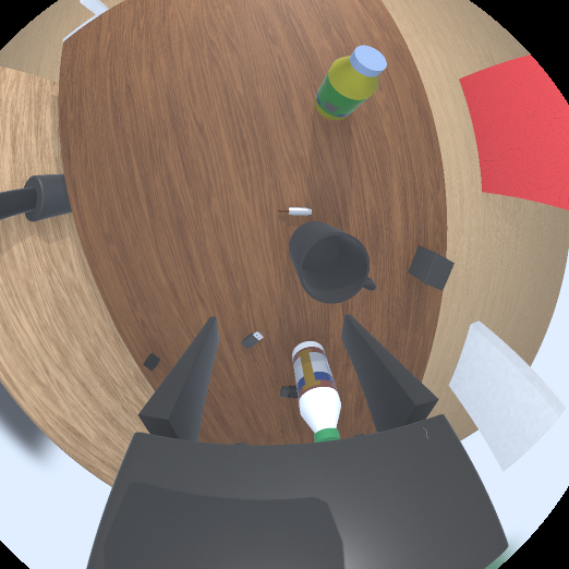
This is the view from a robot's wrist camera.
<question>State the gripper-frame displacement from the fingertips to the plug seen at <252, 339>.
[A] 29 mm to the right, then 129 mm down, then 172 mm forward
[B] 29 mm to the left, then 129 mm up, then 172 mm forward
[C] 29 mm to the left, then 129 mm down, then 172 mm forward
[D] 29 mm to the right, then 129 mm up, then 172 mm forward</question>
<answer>[C]</answer>
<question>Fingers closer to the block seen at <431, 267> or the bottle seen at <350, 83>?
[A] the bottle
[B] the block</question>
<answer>[A]</answer>
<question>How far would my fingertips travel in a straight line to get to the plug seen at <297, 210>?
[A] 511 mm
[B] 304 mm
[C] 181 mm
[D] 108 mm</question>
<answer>[C]</answer>
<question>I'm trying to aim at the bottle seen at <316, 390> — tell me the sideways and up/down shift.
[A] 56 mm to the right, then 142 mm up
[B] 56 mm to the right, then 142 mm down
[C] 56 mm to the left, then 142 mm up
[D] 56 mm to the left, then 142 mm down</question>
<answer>[B]</answer>
